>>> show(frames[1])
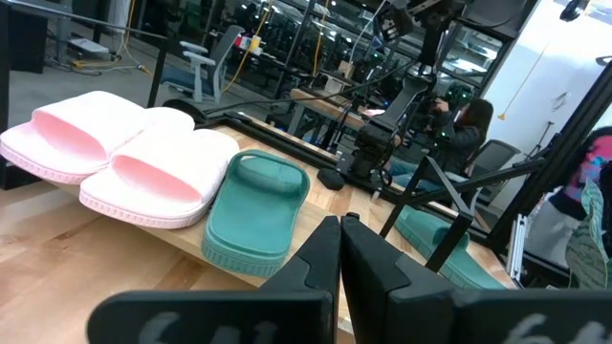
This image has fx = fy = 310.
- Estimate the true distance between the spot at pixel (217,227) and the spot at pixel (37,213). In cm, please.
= 18.8
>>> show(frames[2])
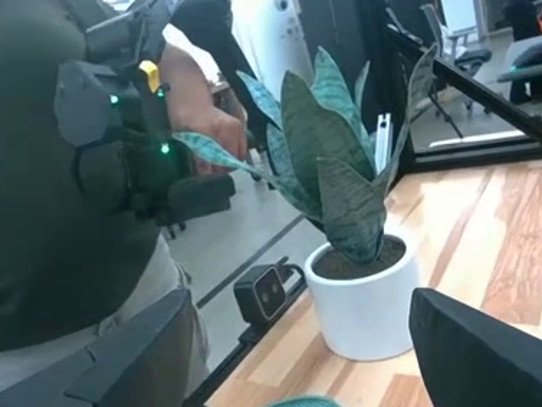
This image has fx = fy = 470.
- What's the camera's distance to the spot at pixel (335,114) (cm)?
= 29.4
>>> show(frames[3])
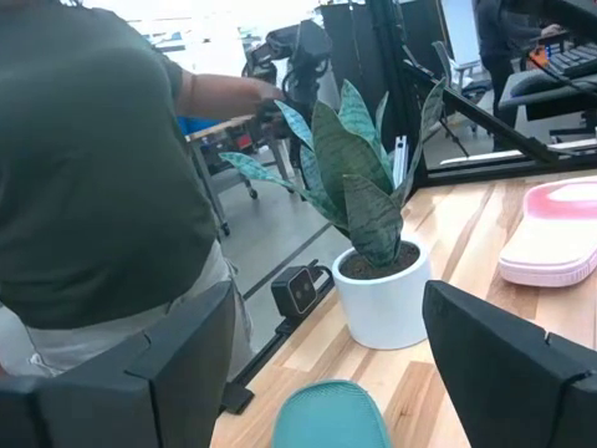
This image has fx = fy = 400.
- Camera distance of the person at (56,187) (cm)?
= 43.0
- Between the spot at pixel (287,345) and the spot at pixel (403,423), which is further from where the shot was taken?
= spot at pixel (287,345)
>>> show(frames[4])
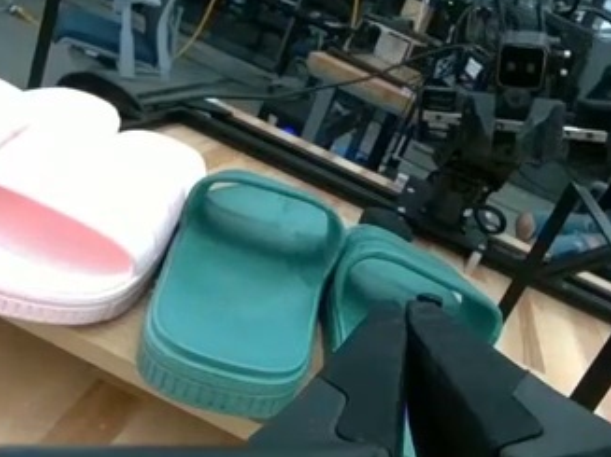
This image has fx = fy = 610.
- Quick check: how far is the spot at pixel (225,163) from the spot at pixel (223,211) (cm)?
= 38.0
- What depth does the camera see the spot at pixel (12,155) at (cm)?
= 32.8
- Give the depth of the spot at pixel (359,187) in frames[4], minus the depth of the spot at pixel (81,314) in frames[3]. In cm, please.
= 33.5
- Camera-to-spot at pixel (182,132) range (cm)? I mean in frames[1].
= 36.8
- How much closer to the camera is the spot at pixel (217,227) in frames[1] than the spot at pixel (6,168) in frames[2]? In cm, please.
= 13.8
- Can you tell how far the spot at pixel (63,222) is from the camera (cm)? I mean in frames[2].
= 44.7
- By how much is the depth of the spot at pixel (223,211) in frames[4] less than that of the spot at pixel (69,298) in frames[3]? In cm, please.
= 10.6
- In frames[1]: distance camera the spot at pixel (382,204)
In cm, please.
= 73.2
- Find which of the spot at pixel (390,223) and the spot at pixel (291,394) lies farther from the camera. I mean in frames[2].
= spot at pixel (390,223)
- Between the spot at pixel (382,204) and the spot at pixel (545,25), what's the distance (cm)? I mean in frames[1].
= 395.8
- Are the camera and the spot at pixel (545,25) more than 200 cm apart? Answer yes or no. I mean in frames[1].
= Yes.
